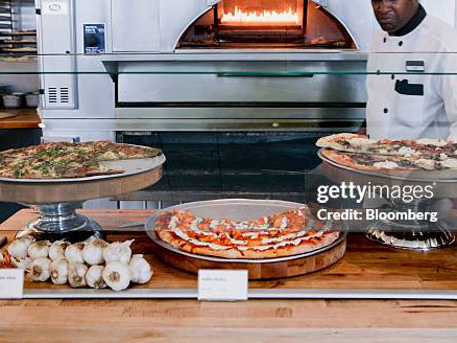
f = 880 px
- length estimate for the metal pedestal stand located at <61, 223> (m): 0.20
